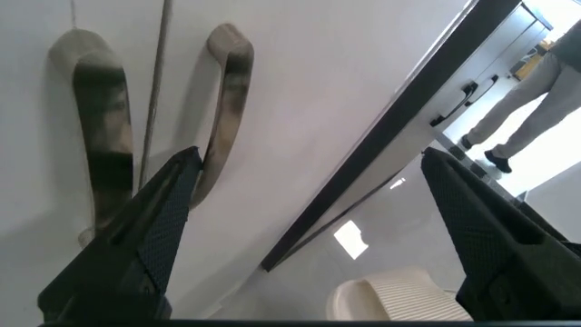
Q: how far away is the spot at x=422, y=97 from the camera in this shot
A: 43.4 centimeters.
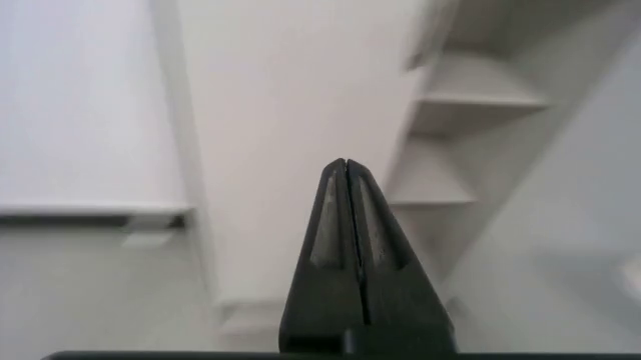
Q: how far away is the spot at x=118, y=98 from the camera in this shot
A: 48.0 centimeters.
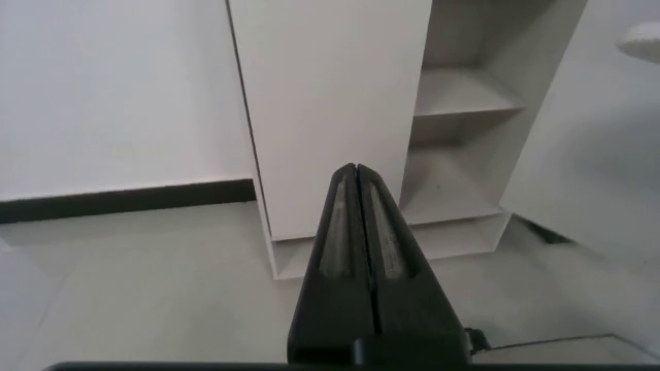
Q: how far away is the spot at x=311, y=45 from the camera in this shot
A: 38.4 centimeters.
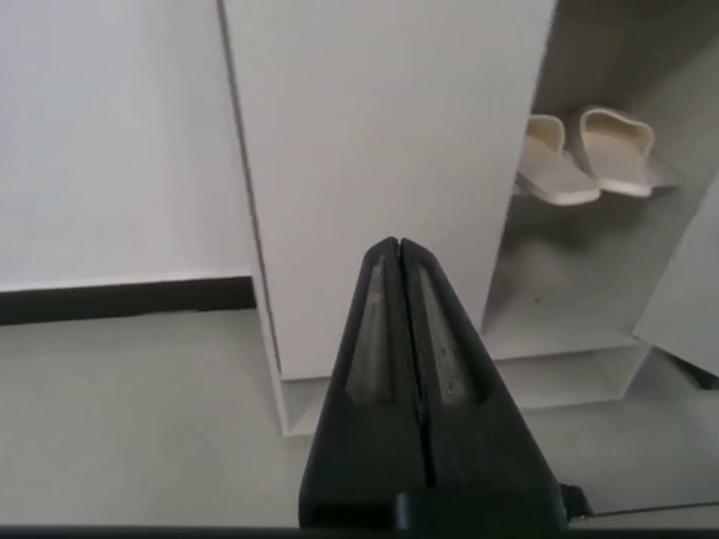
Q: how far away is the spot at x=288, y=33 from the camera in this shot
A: 32.0 centimeters.
